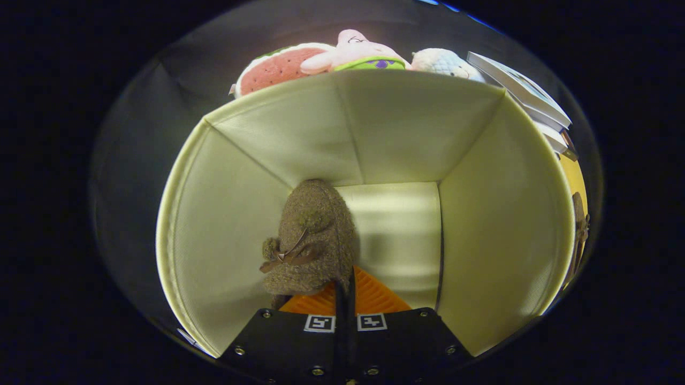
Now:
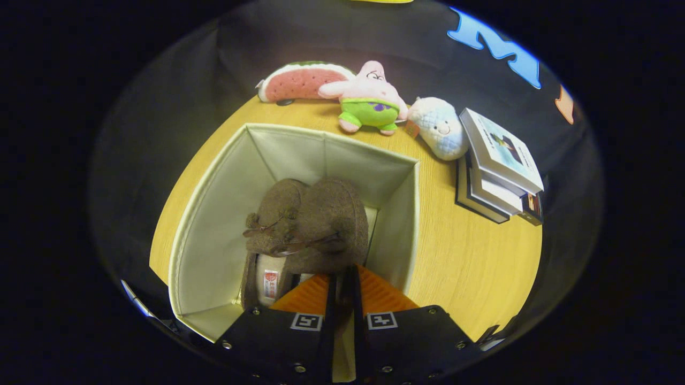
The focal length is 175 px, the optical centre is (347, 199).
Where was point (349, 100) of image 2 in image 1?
[342, 67]
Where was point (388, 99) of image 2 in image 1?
[387, 54]
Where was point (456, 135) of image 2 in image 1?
[478, 77]
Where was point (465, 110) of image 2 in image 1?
[470, 53]
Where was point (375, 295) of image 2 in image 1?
on the gripper
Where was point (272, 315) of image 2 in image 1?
on the gripper
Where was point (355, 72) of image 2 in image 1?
[333, 44]
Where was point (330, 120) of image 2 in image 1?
hidden
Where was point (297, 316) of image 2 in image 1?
on the gripper
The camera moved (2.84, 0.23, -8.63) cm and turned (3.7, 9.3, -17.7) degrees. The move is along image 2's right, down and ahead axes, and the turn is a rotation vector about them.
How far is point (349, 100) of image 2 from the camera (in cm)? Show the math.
Same point in image 1: (342, 67)
Lens distortion: too large to triangulate
Depth by eye: about 32.1 cm
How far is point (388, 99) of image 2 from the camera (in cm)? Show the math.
Same point in image 1: (387, 54)
Lens distortion: too large to triangulate
Depth by eye: about 30.1 cm
